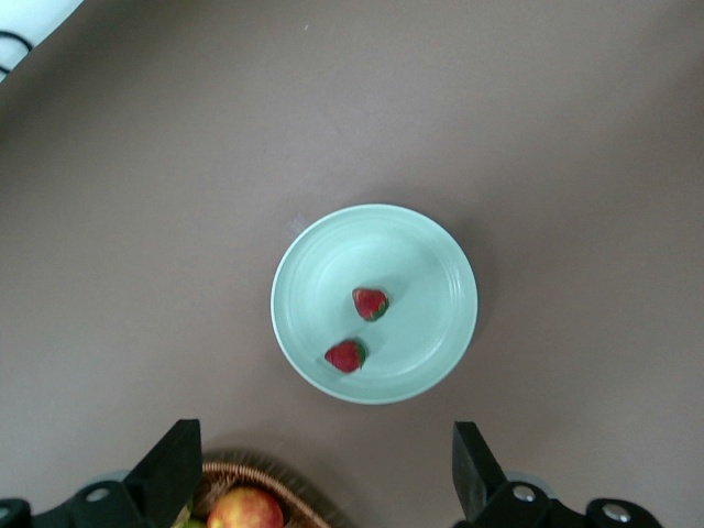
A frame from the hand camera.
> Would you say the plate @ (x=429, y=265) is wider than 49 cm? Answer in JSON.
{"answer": false}
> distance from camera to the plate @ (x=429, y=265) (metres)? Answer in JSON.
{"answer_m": 0.416}
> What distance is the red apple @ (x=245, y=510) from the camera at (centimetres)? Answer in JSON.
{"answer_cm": 41.7}
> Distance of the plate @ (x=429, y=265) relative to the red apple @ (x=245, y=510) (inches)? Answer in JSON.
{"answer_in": 11.9}
